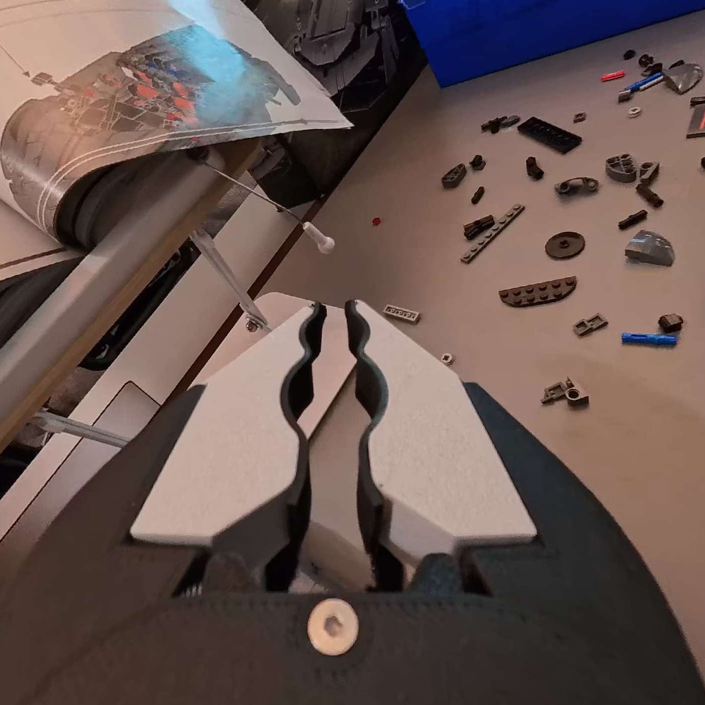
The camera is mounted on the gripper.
Input: Pick the nearer of the open instruction book located at (65, 50) and pixel (590, 78).
A: the open instruction book located at (65, 50) B: pixel (590, 78)
Output: A
Input: How far into the scene is pixel (203, 9), counting from the camera?
A: 15.3 in B: 9.8 in
Output: B
Input: Work out how far pixel (397, 15) is from the camera's viewpoint.
A: 9.2 in B: 18.9 in C: 4.4 in
Output: B
